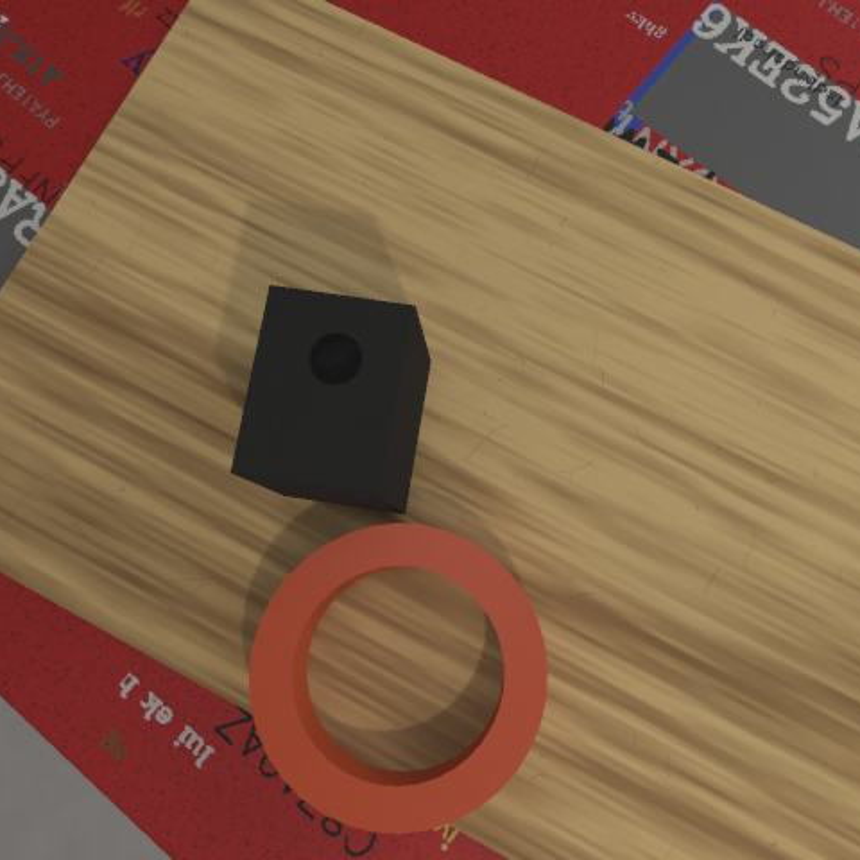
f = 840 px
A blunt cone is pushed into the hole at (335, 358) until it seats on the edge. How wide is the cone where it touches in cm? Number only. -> 1.8
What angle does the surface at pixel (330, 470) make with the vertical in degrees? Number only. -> 90
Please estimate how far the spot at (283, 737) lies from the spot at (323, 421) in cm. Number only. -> 11.6
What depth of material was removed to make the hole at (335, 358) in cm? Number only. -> 1.0
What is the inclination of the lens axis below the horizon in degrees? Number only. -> 79
